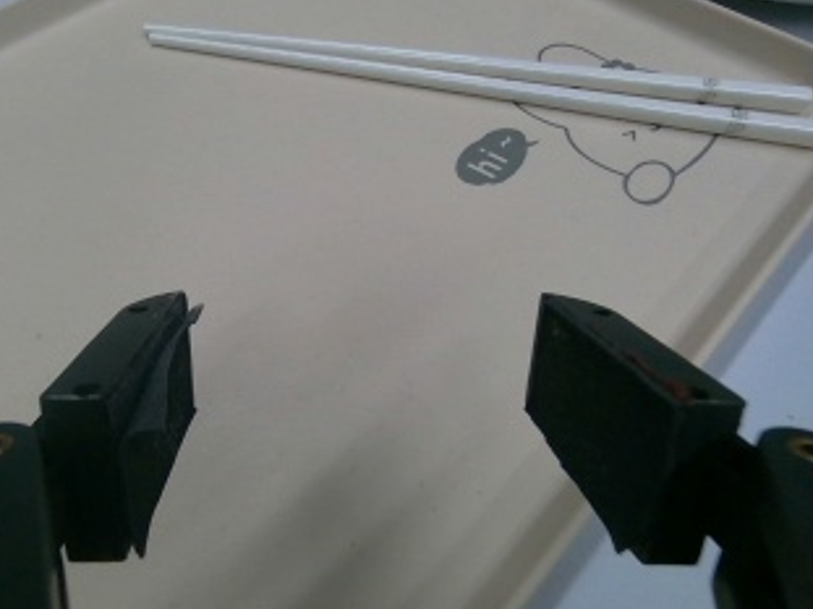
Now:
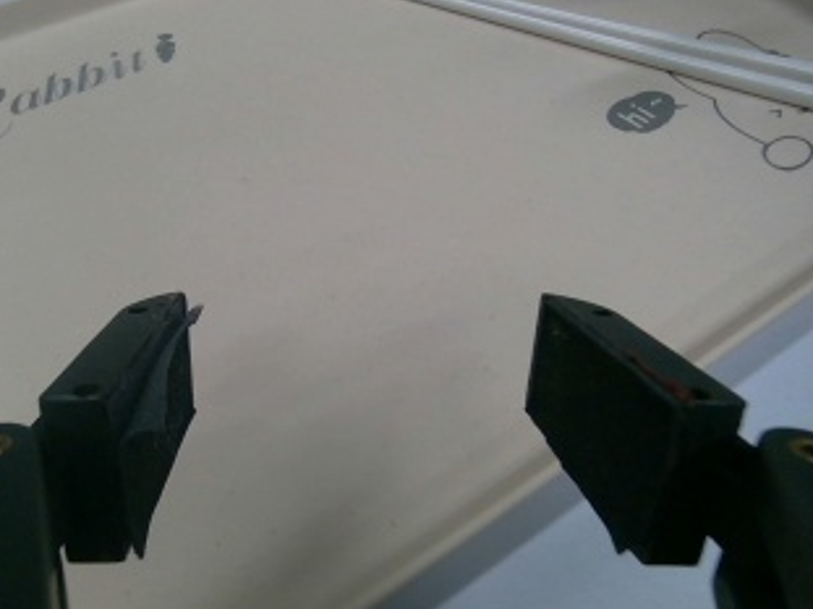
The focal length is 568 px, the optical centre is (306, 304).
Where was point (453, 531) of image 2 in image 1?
out of view
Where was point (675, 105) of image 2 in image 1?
[527, 143]
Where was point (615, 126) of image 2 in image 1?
[467, 181]
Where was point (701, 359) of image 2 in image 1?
hidden
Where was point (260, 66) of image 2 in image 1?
[52, 172]
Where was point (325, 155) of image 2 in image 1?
[138, 280]
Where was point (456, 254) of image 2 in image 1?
[305, 388]
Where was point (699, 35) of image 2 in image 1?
[540, 53]
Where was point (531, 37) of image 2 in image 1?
[364, 83]
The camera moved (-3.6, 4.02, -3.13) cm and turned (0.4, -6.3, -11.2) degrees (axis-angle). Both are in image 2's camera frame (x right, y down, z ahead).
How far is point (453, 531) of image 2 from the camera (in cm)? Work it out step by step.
Match in image 1: out of view, so can't triangulate
Depth by eye ≈ 13.5 cm
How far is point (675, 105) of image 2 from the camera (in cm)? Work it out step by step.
Match in image 1: (527, 143)
Lens distortion: small
Without the rotation = (527, 143) rotated by (-0.4, 6.3, 11.2) degrees = (630, 193)
Disparity in y = 193 − 105 = 88 px
Pixels from centre = 193 − 304 = -111 px
Depth = (focal length × move down − pixels from centre × move ahead) ÷ disparity = (568 × 4.02 − (-111) × (-3.13)) ÷ 88 = (2283.36 − 347.43) ÷ 88 = 1935.93 ÷ 88 = 22.0 cm
